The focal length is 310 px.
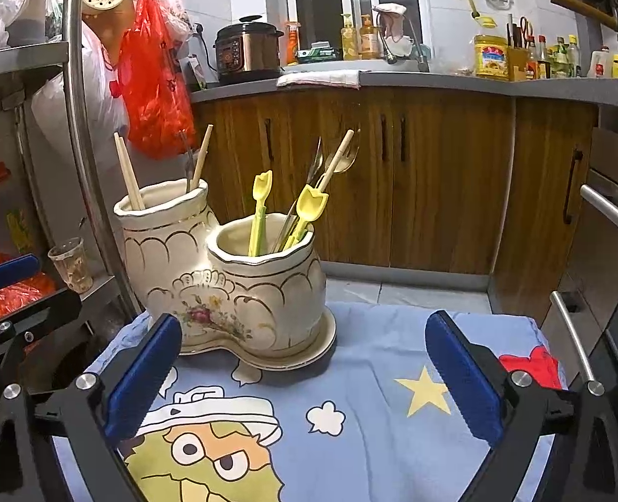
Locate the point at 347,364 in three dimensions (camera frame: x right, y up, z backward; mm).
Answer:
(34, -99, -251)

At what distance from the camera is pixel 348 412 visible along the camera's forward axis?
212 mm

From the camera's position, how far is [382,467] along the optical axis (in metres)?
0.165

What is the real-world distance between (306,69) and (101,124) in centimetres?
110.0

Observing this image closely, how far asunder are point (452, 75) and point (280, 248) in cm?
83.5

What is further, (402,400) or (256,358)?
(256,358)

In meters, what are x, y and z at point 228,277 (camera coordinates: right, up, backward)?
(-0.056, -0.019, -0.207)

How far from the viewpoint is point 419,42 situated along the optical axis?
112.9 centimetres

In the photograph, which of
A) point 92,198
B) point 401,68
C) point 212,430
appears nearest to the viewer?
point 212,430

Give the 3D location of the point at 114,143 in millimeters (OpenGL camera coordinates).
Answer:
(-507, 274, -637)

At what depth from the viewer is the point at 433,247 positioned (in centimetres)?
103.5

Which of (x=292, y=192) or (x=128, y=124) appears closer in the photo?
(x=128, y=124)

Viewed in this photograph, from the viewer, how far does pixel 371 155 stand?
94.8 centimetres

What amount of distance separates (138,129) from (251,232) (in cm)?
77.1

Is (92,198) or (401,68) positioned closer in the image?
(92,198)

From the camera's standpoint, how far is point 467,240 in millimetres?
977

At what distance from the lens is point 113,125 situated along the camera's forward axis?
608mm

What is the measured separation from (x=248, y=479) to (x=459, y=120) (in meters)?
0.987

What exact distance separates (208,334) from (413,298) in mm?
985

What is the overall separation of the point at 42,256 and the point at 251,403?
0.709 metres

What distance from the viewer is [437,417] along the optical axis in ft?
0.628

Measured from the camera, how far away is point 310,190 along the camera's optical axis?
0.219 metres

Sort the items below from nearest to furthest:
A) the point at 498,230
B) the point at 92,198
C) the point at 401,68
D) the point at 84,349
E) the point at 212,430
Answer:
the point at 212,430
the point at 92,198
the point at 84,349
the point at 498,230
the point at 401,68
